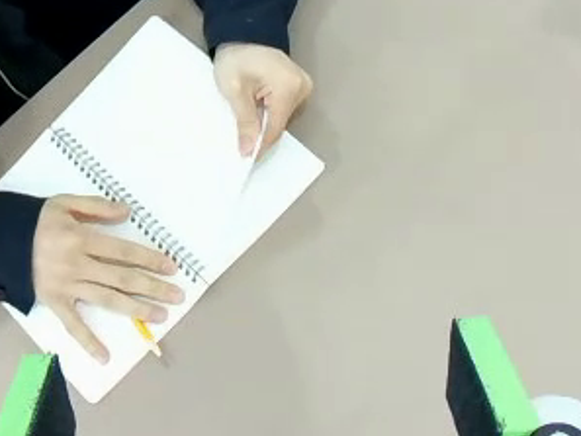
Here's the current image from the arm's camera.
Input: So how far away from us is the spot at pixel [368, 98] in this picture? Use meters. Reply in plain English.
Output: Close to 0.612 meters.
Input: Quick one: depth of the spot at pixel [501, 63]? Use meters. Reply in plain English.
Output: 0.614 meters.
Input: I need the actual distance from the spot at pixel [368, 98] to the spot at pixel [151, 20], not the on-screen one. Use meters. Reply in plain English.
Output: Around 0.216 meters.
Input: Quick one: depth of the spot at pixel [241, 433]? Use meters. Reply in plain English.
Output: 0.555 meters from the camera.
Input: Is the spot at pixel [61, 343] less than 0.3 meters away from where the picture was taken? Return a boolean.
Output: false
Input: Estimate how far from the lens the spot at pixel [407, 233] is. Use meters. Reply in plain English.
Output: I'd estimate 0.585 meters.
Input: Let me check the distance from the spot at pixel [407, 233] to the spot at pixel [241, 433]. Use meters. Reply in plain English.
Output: About 0.211 meters, straight-line.
